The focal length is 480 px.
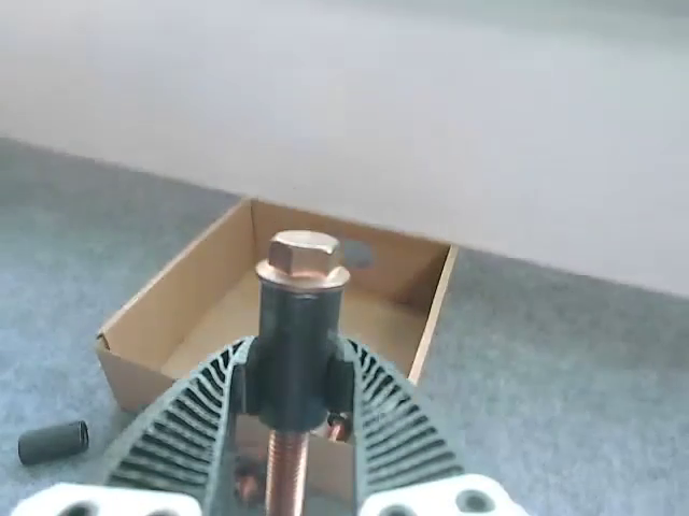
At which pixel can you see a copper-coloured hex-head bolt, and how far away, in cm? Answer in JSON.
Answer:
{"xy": [305, 258], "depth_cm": 10.1}

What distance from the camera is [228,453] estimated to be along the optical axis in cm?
9.1

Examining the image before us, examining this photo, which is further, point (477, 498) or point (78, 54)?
point (78, 54)

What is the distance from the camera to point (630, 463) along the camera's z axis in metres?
0.313

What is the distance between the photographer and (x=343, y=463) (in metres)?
0.263

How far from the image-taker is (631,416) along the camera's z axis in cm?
34.3

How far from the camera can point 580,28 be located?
35.8 cm

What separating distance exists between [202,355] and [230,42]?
0.979 ft

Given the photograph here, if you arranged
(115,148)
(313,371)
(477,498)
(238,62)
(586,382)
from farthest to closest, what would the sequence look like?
1. (115,148)
2. (238,62)
3. (586,382)
4. (313,371)
5. (477,498)

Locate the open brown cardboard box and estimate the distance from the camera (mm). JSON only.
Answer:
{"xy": [178, 290], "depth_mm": 341}

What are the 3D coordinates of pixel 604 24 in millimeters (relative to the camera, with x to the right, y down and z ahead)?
(182, -169, 351)

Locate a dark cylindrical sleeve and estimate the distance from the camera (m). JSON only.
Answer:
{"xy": [292, 323], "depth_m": 0.103}

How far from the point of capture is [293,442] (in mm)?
116

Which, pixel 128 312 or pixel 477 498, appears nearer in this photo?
pixel 477 498

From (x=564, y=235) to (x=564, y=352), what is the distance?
123 mm

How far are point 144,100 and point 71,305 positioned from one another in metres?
0.255

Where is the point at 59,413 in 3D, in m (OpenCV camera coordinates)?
(-0.195, 0.104, 0.324)

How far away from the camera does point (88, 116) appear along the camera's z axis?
59.1 cm

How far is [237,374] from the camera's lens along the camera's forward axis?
0.354 feet

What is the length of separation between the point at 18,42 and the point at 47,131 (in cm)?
11.2
